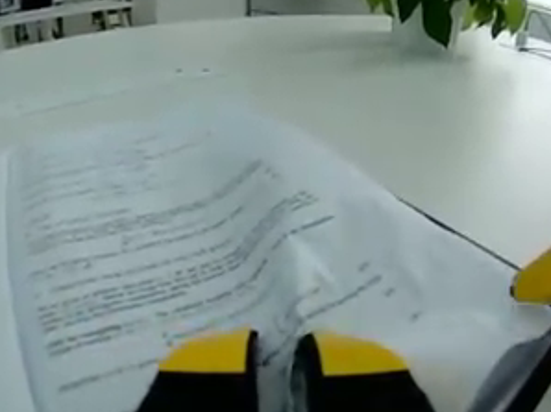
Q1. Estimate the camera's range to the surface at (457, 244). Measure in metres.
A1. 0.16

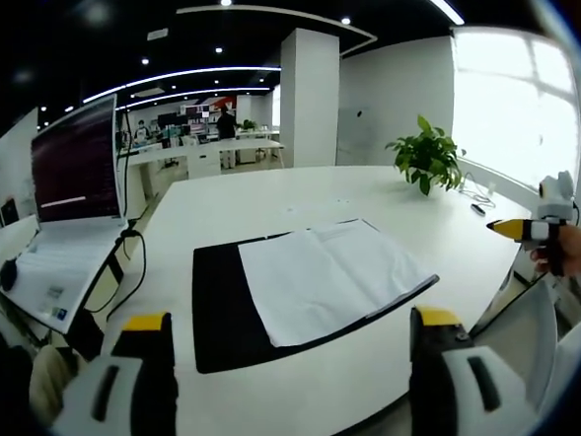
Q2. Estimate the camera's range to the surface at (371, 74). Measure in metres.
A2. 2.75

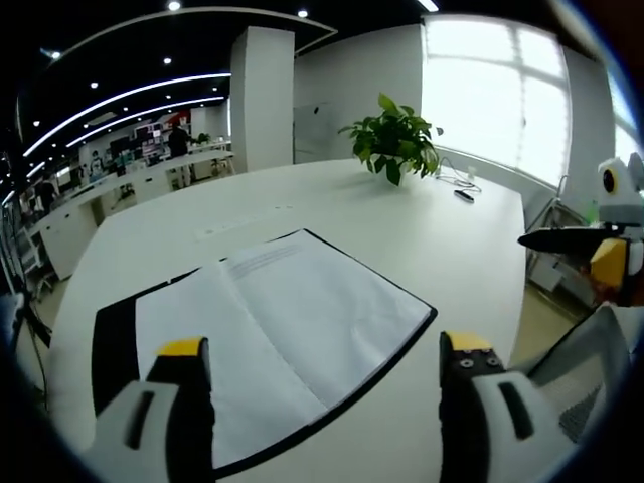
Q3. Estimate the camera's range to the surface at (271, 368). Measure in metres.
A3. 0.18

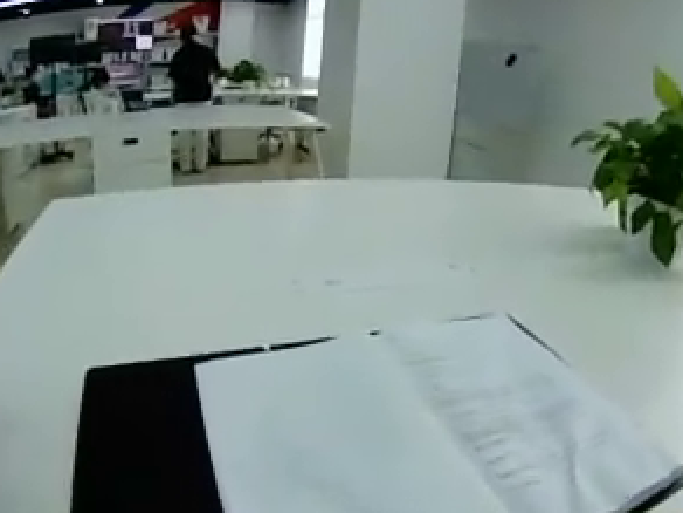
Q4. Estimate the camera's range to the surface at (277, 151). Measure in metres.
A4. 5.14

